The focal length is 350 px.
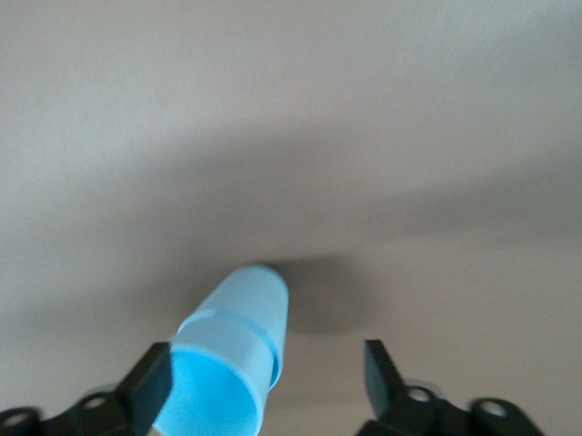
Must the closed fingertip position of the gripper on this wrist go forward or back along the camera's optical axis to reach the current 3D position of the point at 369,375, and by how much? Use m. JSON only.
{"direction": "back", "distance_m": 0.024}

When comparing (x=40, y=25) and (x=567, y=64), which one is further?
(x=40, y=25)

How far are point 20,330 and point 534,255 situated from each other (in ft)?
1.664

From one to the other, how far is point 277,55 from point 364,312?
0.710ft

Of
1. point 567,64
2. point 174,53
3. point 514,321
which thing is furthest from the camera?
point 514,321

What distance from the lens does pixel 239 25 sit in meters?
0.239

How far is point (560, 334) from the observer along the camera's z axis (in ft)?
0.920

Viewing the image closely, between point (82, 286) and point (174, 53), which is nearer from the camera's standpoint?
point (174, 53)

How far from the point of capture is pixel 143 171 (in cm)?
28.8

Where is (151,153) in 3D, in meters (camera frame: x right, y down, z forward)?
(-0.114, -0.053, 0.281)

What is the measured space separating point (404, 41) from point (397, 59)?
0.011 meters

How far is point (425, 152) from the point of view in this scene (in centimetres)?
24.8

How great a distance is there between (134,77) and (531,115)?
280mm

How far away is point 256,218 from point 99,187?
0.140m

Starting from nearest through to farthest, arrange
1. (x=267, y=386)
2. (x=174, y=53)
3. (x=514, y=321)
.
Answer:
1. (x=267, y=386)
2. (x=174, y=53)
3. (x=514, y=321)

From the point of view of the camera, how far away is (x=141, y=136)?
27.8 centimetres

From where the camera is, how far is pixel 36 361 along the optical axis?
39.8 cm

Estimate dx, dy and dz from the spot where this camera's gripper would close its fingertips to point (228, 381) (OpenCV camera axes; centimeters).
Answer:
(-2.2, 2.3, 1.6)

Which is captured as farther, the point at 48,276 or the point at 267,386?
the point at 48,276

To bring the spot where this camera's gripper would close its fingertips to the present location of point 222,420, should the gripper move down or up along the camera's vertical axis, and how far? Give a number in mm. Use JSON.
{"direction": "down", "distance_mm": 39}

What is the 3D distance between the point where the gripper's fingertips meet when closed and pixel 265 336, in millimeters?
54

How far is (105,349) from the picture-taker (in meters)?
0.371

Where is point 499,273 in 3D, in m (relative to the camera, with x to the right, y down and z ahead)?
(0.160, 0.042, 0.271)

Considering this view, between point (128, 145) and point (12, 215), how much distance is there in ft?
0.501

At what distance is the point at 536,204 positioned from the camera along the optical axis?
248 millimetres

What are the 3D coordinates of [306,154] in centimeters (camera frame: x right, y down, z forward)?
(0.9, -4.8, 26.3)

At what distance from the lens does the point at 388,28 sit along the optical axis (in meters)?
0.224
